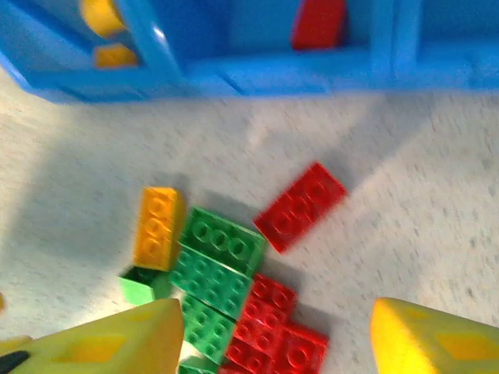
<question>To reach the small red single-stud brick near (x=320, y=26), does the gripper need to move down or up in the image?
A) down
B) up</question>
<answer>B)</answer>
<question>Is the smooth red sloped brick near (x=317, y=191) horizontally offset to the right of the gripper?
A) No
B) Yes</question>
<answer>B)</answer>
<question>is the small red single-stud brick near (x=320, y=26) right of your jaws?
A) No
B) Yes</question>
<answer>B)</answer>
<question>Assuming the smooth red sloped brick near (x=317, y=191) stays put, should the small red single-stud brick near (x=320, y=26) be carried down or up in the picture to reach it?
A) down
B) up</question>
<answer>A)</answer>
